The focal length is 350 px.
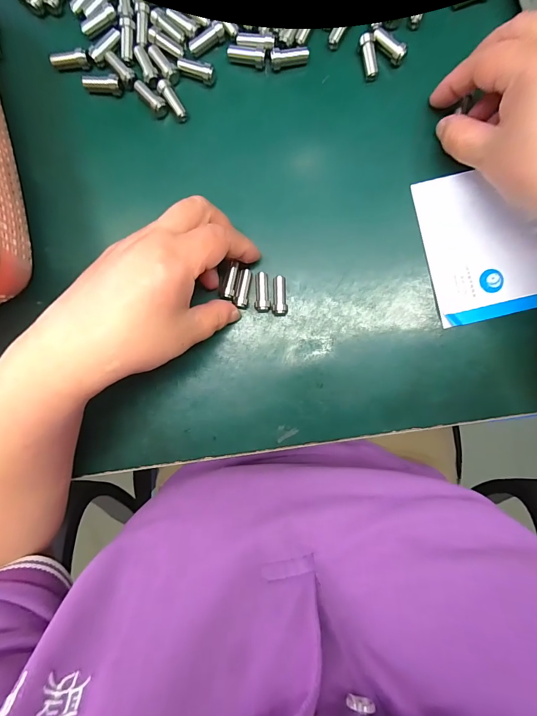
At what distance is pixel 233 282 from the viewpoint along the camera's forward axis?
247 mm

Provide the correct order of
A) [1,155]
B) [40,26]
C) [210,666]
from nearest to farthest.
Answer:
[210,666], [1,155], [40,26]

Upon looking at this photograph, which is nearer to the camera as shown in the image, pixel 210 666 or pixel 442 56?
pixel 210 666

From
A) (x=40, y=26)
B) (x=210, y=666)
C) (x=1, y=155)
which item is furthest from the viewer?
(x=40, y=26)

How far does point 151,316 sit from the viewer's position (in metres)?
0.18

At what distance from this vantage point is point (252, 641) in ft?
0.54

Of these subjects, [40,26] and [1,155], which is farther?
[40,26]

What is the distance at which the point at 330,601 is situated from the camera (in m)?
0.18

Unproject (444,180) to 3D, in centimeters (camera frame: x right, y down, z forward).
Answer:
(12.4, -12.5, 24.8)

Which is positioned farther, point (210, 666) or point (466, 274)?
point (466, 274)

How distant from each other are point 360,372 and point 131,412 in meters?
0.17

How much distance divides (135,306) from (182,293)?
0.03 meters

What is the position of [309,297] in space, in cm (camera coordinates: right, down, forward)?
(2.9, -4.4, 25.3)

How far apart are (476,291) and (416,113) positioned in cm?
13.4

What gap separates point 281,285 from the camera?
247 mm

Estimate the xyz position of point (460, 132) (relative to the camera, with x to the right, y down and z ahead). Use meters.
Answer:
(0.121, -0.143, 0.223)

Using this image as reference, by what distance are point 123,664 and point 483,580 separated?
171mm

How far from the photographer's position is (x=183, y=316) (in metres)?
0.20

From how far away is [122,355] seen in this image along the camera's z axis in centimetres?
17.9

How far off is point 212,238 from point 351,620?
8.36 inches

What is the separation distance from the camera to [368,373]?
25.3 cm

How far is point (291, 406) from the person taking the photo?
0.25 meters

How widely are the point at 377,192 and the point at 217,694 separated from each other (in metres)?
0.30
